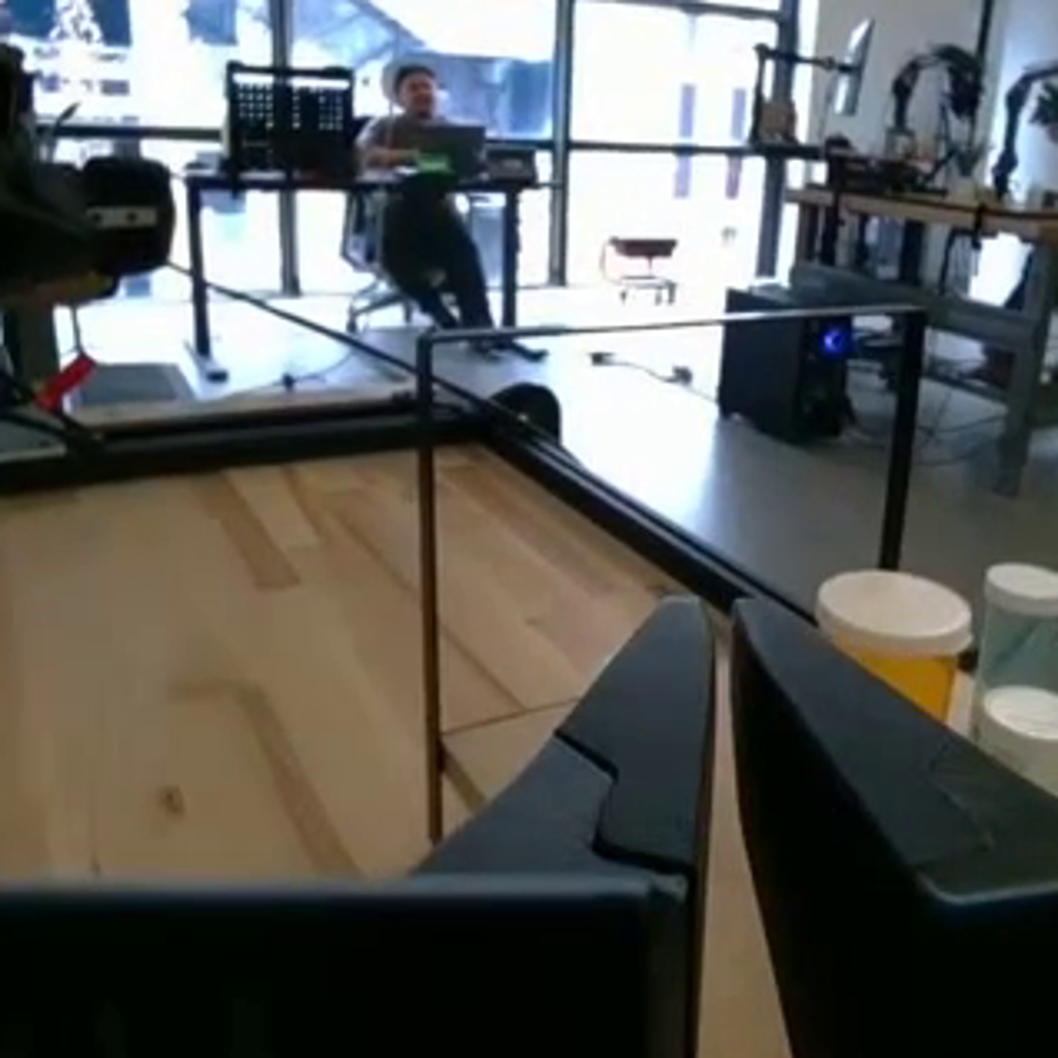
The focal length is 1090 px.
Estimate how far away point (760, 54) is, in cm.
452.3
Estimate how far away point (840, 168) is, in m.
4.04
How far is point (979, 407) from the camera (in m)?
4.00
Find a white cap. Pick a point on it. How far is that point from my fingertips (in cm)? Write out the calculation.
Where the fingertips would meet: at (746, 664), depth ~ 10.9 cm
White cap: at (893, 613), depth ~ 31.8 cm
Ahead = object depth - fingertip depth = 31.8 - 10.9 = 20.9 cm
Right of the fingertips ~ 6.3 cm
Down from the fingertips ~ 2.1 cm
Distance = sqrt(ahead**2 + right**2 + down**2) = sqrt(20.9**2 + 6.3**2 + 2.1**2) = 21.9 cm
